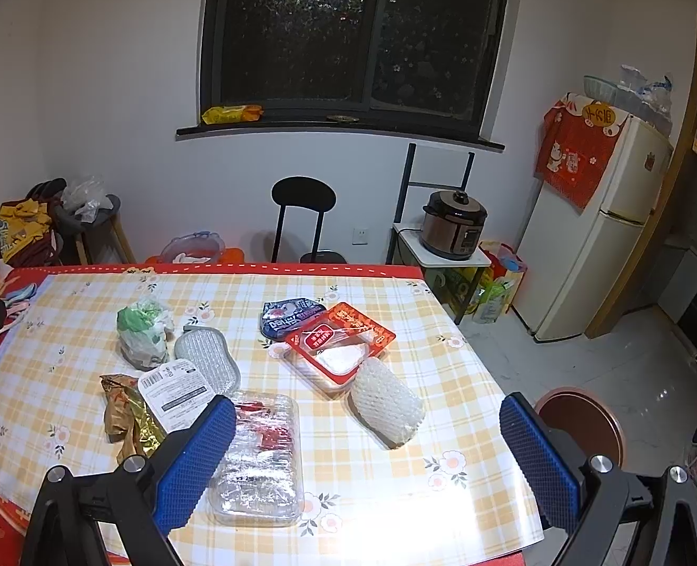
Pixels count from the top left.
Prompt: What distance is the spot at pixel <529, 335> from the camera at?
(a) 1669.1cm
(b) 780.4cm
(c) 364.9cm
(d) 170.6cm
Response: d

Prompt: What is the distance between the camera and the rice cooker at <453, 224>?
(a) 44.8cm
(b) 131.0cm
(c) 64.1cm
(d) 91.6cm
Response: b

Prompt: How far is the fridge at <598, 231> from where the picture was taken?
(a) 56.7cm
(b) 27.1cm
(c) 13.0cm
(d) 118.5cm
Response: d

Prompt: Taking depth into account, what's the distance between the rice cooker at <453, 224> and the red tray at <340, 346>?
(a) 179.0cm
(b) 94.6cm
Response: b

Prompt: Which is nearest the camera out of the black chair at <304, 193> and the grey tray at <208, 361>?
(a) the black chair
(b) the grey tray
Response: b

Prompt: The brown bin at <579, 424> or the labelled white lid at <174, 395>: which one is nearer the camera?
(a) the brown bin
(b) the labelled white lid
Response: b

